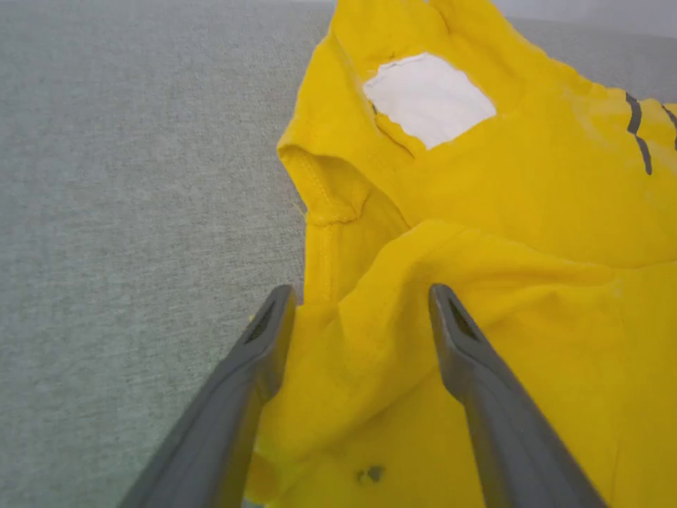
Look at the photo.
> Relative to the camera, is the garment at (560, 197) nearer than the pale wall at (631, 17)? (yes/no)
yes
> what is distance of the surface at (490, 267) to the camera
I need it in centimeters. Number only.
12.1
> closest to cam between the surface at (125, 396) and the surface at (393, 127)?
surface at (125, 396)
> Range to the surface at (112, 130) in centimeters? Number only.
16.0
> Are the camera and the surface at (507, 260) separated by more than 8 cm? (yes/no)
yes
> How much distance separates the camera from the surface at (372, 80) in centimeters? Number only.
18.6
